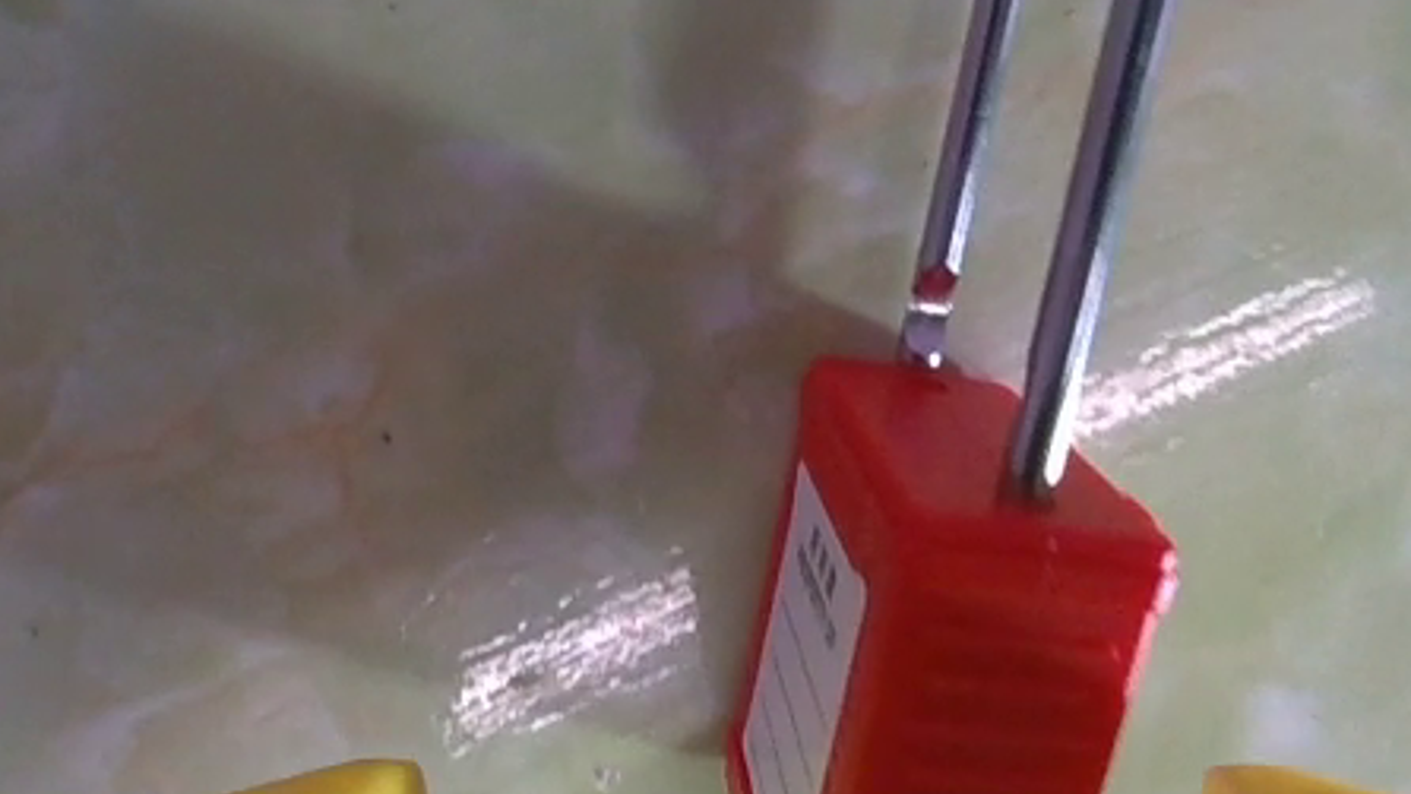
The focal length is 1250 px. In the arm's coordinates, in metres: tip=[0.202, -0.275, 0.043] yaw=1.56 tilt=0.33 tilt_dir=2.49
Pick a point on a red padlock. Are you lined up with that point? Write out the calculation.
Red padlock: pixel (941, 710)
Spot straight below the gripper: (811, 748)
Error right in the picture: about 0.007 m
Error up in the picture: about 0.008 m
Picture right, in the arm's axes = (cos(yaw), sin(yaw)) = (cos(1.56), sin(1.56)) = (0.011, 1.000)
Picture up, in the arm's axes = (-sin(yaw), cos(yaw)) = (-1.000, 0.011)
Move = error right * picture right + error up * picture up = 0.007 * (0.011, 1.000) + 0.008 * (-1.000, 0.011) = (-0.008, 0.007) m
New position = tip + move = (0.202, -0.275) + (-0.008, 0.007) = (0.194, -0.268) m
Distance to move = sqrt((-0.008)^2 + 0.007^2) = 0.011 m
Lined up (within 0.02 m)? 0.011 < 0.02, so yes
